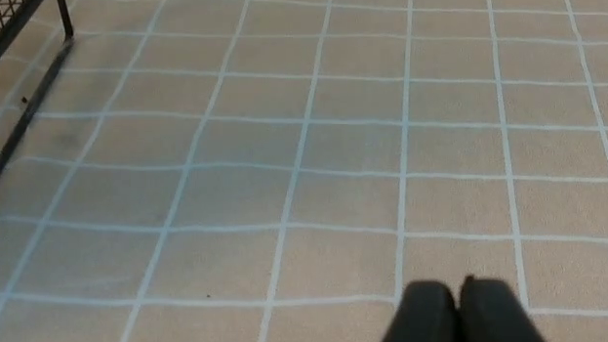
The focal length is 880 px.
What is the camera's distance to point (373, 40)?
475 millimetres

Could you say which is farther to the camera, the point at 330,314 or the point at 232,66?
the point at 232,66

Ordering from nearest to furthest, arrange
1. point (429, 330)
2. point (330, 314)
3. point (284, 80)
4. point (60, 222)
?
1. point (429, 330)
2. point (330, 314)
3. point (60, 222)
4. point (284, 80)

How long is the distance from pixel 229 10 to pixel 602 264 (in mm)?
269

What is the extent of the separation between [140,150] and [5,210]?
6.0 centimetres

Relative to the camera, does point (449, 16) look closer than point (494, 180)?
No

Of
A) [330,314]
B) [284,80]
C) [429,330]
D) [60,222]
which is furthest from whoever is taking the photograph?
[284,80]

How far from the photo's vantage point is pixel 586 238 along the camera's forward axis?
0.34 metres

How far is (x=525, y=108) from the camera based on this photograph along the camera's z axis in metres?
0.42

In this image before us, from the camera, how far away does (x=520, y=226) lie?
35.2 cm

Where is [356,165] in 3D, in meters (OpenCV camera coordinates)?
(0.023, -0.002, 0.390)

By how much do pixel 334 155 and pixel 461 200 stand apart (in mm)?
63

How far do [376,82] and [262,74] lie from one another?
5.8cm

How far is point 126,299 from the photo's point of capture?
33.8cm

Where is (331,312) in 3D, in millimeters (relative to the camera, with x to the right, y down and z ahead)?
(10, 51, 324)

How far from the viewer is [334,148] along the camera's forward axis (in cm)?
40.1

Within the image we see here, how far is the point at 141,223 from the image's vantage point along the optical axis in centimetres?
37.0

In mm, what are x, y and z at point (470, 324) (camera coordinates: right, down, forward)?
(19, 17, 100)

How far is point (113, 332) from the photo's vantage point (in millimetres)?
326

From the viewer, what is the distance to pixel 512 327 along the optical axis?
0.321 feet

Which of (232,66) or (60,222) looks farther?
(232,66)

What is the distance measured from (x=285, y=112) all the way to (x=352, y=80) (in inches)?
1.64

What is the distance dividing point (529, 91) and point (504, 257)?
4.72 inches
